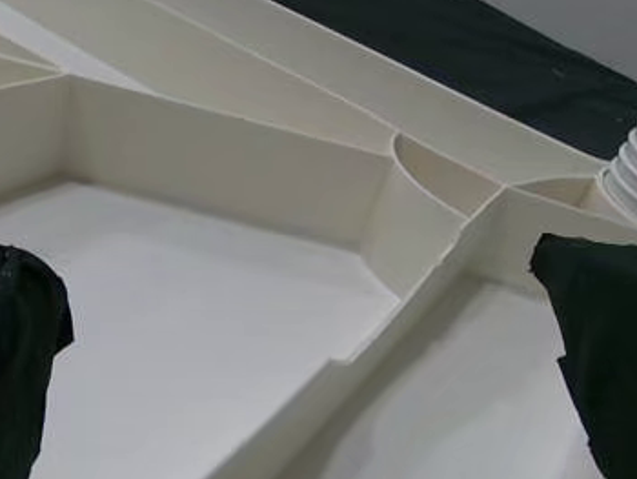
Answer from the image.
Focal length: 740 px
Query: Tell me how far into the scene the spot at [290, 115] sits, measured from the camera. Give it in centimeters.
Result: Approximately 25.8 cm.
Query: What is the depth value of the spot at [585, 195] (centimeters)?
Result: Approximately 25.5 cm.
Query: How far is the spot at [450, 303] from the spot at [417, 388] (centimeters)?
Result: Approximately 4.2 cm.
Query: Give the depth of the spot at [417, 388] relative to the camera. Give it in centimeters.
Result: Approximately 19.5 cm.
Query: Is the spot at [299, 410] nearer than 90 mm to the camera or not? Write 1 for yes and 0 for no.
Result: 0
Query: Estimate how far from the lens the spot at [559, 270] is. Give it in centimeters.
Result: Approximately 10.3 cm.
